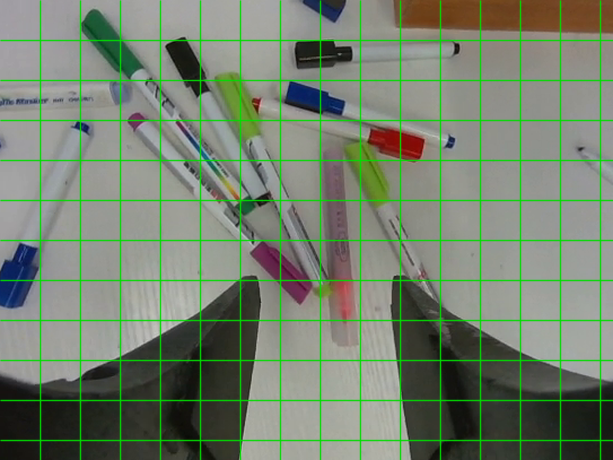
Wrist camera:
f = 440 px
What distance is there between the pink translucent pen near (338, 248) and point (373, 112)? The distance is about 3.3 inches.
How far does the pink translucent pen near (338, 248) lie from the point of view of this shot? 10.0 inches from the camera.
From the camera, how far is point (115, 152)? 9.9 inches, roughly.
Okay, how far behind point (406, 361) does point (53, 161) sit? Point (53, 161) is farther by 5.2 inches.
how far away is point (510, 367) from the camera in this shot Close to 2.9 inches.
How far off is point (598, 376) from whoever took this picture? Roughly 10.8 inches from the viewpoint.
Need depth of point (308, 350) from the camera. 10.1 inches or so.
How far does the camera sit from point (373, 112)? I'd say 10.3 inches.
